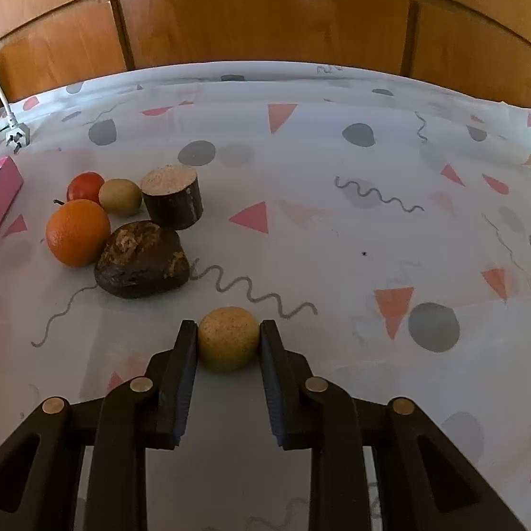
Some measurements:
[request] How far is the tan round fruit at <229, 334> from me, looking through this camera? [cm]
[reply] The camera is 10.5cm from the tan round fruit at <229, 334>.
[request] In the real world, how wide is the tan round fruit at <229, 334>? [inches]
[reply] About 0.9in across.
